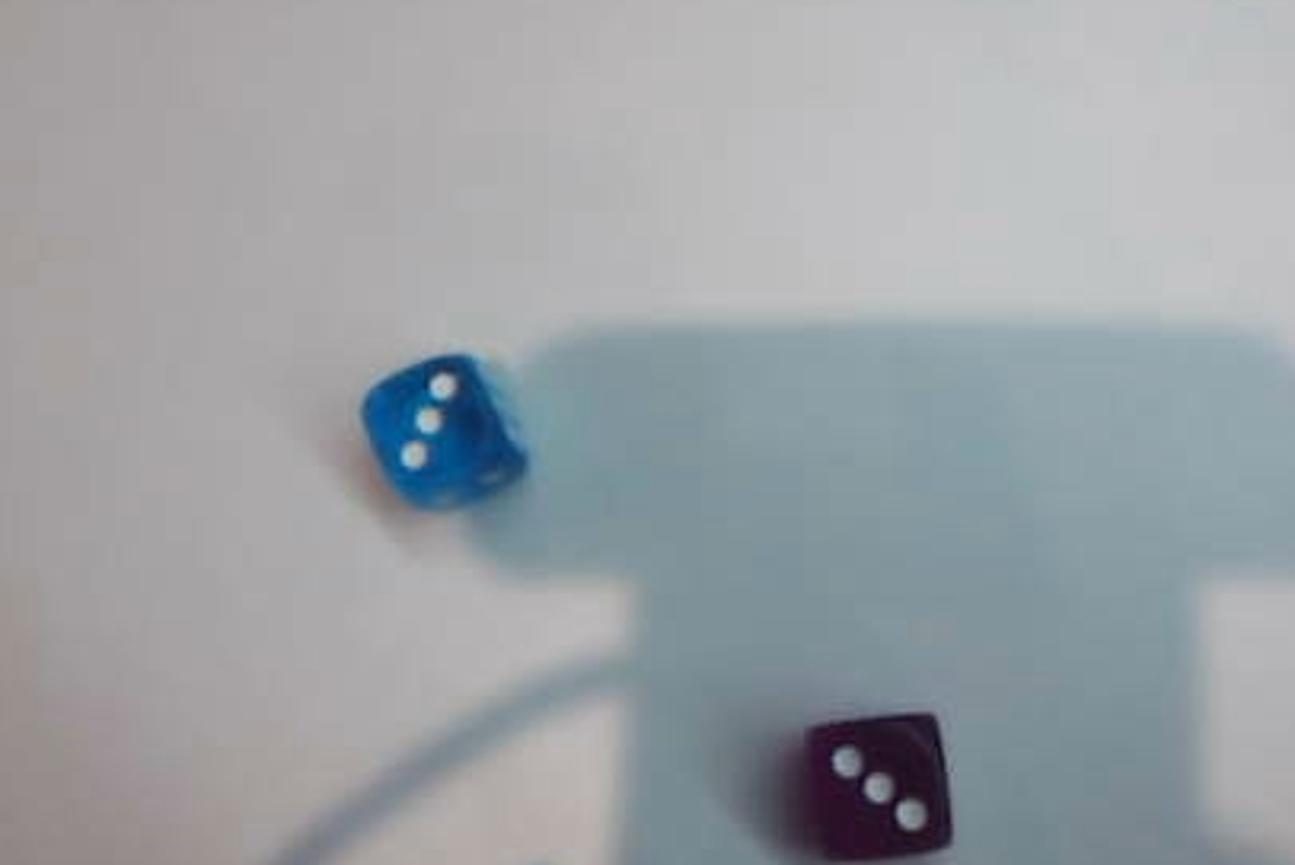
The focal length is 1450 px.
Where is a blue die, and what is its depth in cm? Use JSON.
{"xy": [444, 438], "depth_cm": 13.5}
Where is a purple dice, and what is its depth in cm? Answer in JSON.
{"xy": [878, 799], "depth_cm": 12.5}
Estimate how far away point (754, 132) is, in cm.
15.1
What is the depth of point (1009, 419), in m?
0.14
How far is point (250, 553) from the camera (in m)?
0.14
